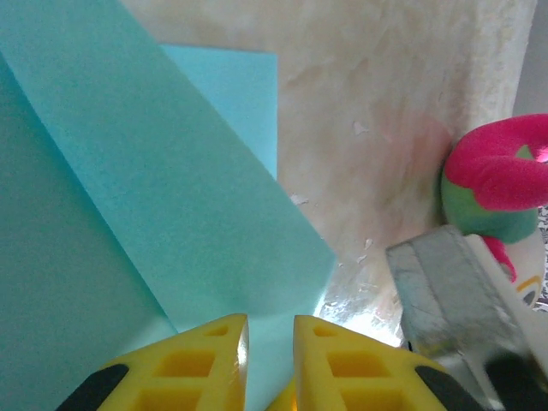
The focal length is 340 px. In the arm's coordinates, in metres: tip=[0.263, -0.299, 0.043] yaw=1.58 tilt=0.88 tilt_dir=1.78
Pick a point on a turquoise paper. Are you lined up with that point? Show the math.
Turquoise paper: at (219, 244)
Going straight down, the gripper lands at: (221, 303)
Error right in the image ≈ 0.000 m
Error up in the image ≈ 0.021 m
Image right, in the arm's axes = (cos(yaw), sin(yaw)) = (cos(1.58), sin(1.58)) = (-0.009, 1.000)
Image up, in the arm's axes = (-sin(yaw), cos(yaw)) = (-1.000, -0.009)
Move = error right · image right + error up · image up = 0.000 · (-0.009, 1.000) + 0.021 · (-1.000, -0.009) = (-0.021, 0.000) m
New position = tip + move = (0.263, -0.299) + (-0.021, 0.000) = (0.242, -0.299) m
Length of the move = √((-0.021)² + 0.000²) = 0.021 m
Lined up (within 0.02 m)? 0.021 ≥ 0.02, so no
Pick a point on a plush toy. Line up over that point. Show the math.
Plush toy: at (495, 173)
Going straight down, the gripper lands at: (221, 303)
Error right in the image ≈ 0.206 m
Error up in the image ≈ 0.017 m
Image right, in the arm's axes = (cos(yaw), sin(yaw)) = (cos(1.58), sin(1.58)) = (-0.009, 1.000)
Image up, in the arm's axes = (-sin(yaw), cos(yaw)) = (-1.000, -0.009)
Move = error right · image right + error up · image up = 0.206 · (-0.009, 1.000) + 0.017 · (-1.000, -0.009) = (-0.019, 0.206) m
New position = tip + move = (0.263, -0.299) + (-0.019, 0.206) = (0.244, -0.093) m
Length of the move = √((-0.019)² + 0.206²) = 0.207 m
Lined up to begin with (within 0.02 m)? 0.207 ≥ 0.02, so no
